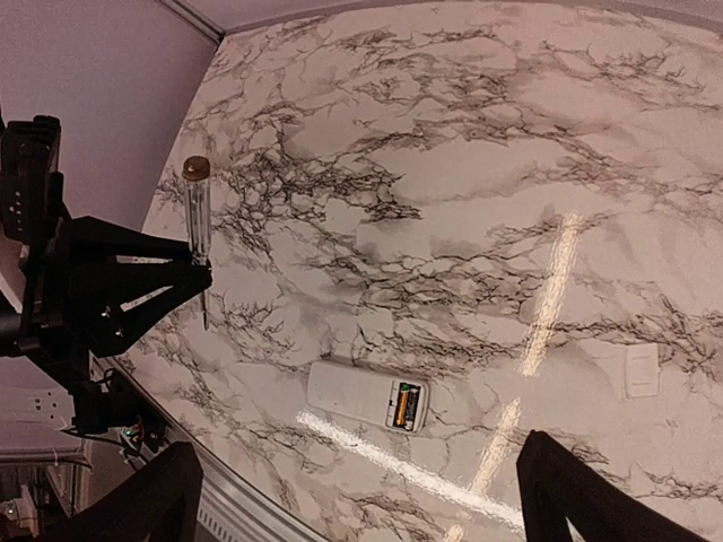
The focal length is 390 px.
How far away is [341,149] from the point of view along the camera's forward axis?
1.565 feet

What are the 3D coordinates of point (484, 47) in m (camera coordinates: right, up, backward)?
(0.160, 0.268, -0.405)

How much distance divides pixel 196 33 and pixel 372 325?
2.491 feet

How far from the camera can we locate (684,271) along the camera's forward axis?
0.866 ft

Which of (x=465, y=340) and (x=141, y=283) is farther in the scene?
(x=465, y=340)

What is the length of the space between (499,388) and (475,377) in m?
0.03

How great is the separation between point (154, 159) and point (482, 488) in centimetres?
81.0

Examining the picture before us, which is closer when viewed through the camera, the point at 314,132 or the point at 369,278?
the point at 369,278

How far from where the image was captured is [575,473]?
0.07 metres

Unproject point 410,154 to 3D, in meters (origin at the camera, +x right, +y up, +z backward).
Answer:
(0.066, 0.129, -0.427)

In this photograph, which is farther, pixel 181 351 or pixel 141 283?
pixel 181 351

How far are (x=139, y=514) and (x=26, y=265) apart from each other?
0.16 metres

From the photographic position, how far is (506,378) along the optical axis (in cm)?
33.1

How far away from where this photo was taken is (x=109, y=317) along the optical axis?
183 mm

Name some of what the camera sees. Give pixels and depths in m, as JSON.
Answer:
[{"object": "remote", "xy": [353, 391], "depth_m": 0.384}]

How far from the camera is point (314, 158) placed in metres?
0.50

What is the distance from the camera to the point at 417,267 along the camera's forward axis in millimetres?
397

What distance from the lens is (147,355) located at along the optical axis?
60.6cm
